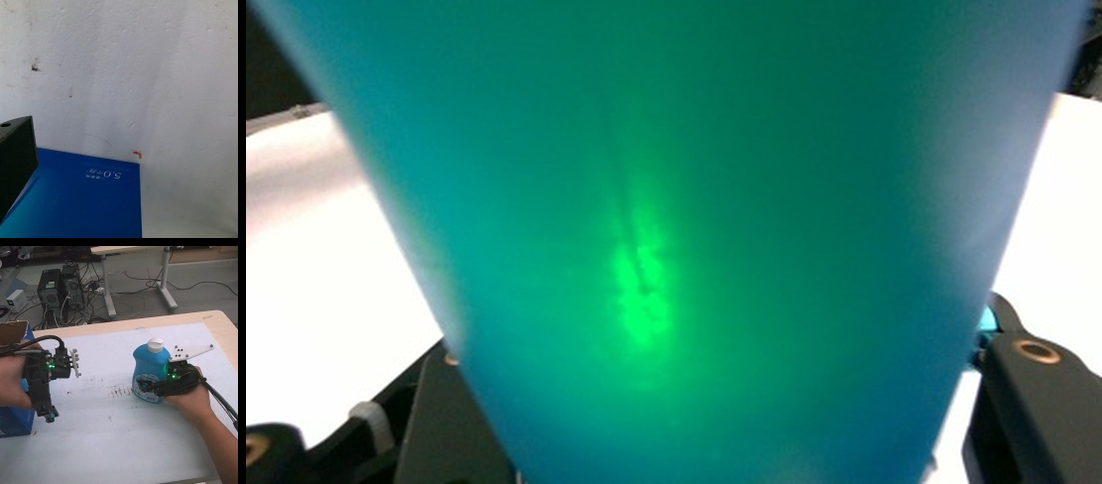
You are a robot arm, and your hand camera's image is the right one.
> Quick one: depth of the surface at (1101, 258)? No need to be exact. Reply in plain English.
The surface at (1101, 258) is at a depth of 7 inches.
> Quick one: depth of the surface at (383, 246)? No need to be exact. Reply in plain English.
The surface at (383, 246) is at a depth of 10 inches.
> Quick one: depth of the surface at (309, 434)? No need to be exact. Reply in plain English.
The surface at (309, 434) is at a depth of 6 inches.
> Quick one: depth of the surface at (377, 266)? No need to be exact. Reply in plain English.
The surface at (377, 266) is at a depth of 9 inches.
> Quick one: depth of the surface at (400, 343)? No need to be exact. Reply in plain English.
The surface at (400, 343) is at a depth of 7 inches.
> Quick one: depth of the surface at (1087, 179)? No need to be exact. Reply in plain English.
The surface at (1087, 179) is at a depth of 8 inches.
